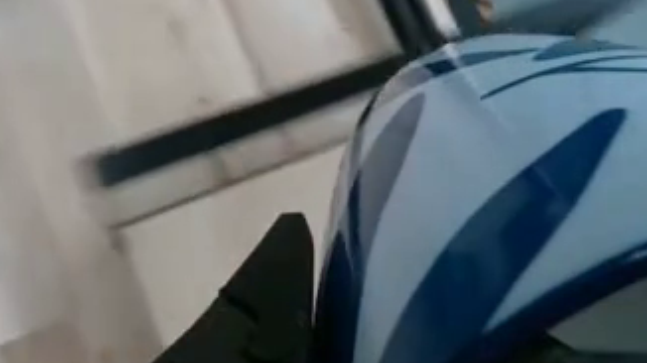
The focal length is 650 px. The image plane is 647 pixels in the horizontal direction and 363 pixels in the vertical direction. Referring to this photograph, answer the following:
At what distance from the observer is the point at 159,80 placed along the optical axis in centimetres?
36.4

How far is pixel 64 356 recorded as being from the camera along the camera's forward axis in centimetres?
32.5

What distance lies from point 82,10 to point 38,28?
0.088 feet

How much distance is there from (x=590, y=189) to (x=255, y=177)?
265 mm

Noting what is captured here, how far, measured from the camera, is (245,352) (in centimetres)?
6.3

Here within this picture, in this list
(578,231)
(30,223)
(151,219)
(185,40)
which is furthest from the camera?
(185,40)

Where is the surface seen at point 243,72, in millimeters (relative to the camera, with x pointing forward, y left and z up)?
(379, 48, 65)

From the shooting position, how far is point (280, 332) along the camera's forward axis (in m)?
0.07

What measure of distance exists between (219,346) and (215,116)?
31.5cm

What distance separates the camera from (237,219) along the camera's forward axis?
1.038 ft

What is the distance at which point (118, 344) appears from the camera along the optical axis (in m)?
0.33

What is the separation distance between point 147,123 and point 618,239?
326 millimetres

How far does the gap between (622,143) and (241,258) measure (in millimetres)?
259

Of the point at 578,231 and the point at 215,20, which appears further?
the point at 215,20

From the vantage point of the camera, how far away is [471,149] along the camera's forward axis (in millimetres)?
78

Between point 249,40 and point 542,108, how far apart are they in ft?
1.06

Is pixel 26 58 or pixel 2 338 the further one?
pixel 26 58

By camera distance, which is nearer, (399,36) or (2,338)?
(2,338)

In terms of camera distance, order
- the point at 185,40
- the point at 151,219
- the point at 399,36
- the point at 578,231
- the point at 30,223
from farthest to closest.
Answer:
the point at 399,36
the point at 185,40
the point at 30,223
the point at 151,219
the point at 578,231

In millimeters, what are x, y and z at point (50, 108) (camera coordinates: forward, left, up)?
(343, 152, 41)

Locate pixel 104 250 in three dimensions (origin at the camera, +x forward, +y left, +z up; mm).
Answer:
(339, 118, -37)

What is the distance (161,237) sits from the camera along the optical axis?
304 millimetres

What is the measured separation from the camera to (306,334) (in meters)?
0.07
